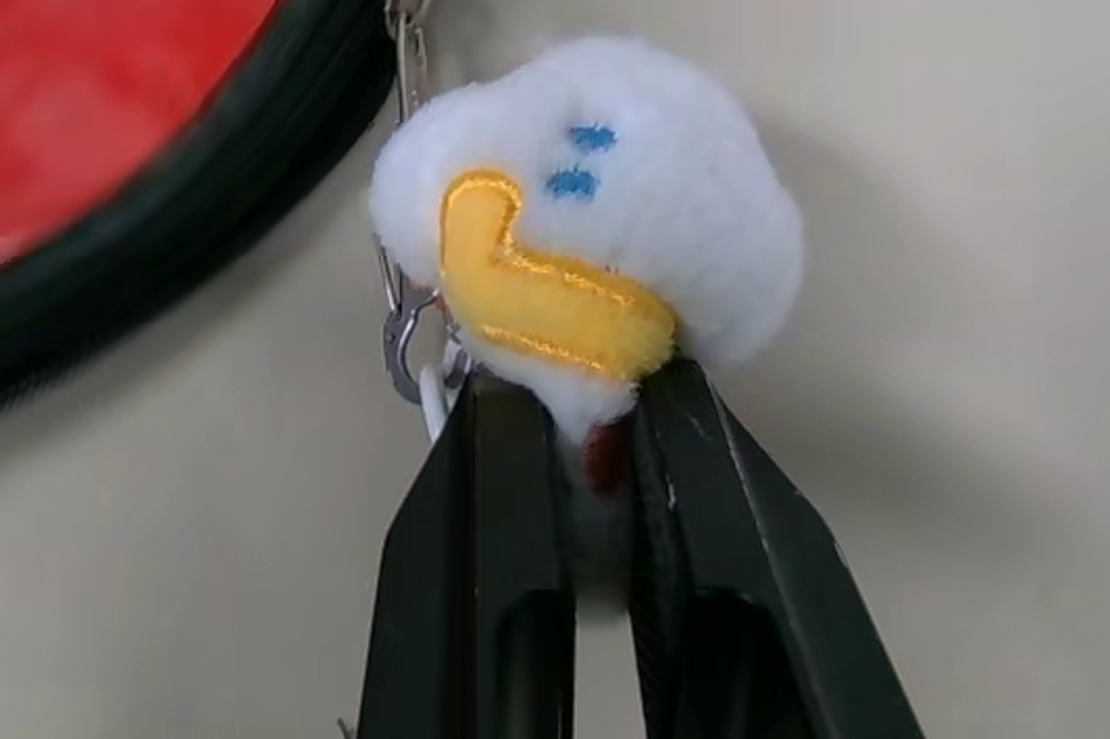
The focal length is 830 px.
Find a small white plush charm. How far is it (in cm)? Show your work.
Position in the image: (600, 221)
Opposite edges: (483, 83), (717, 366)
Span in the image = sqrt((717 - 483)^2 + (366 - 83)^2) = 367 px
Actual span: about 3.7 cm
Depth = focal length * actual span / span in the image = 830 * 3.7 / 367 = 8.4 cm
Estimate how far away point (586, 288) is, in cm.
7.5
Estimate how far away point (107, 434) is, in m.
0.11
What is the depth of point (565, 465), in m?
0.07
